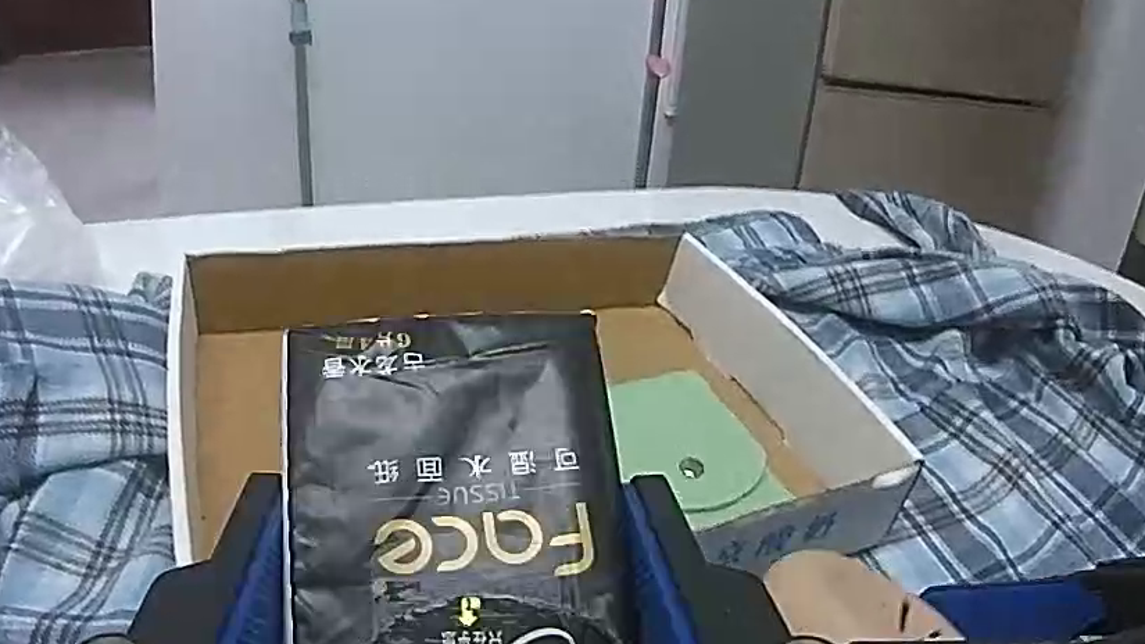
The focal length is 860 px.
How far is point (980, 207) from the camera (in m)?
1.214
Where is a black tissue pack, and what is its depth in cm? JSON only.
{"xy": [461, 612], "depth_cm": 10.2}
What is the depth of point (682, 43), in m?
1.521
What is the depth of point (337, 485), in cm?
11.0
